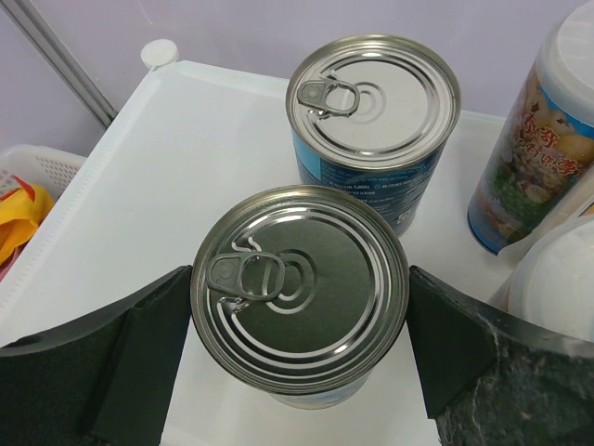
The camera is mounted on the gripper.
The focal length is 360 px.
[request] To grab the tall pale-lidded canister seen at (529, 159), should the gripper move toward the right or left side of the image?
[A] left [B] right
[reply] B
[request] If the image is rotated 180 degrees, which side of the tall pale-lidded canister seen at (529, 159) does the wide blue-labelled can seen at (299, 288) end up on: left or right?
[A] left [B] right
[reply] B
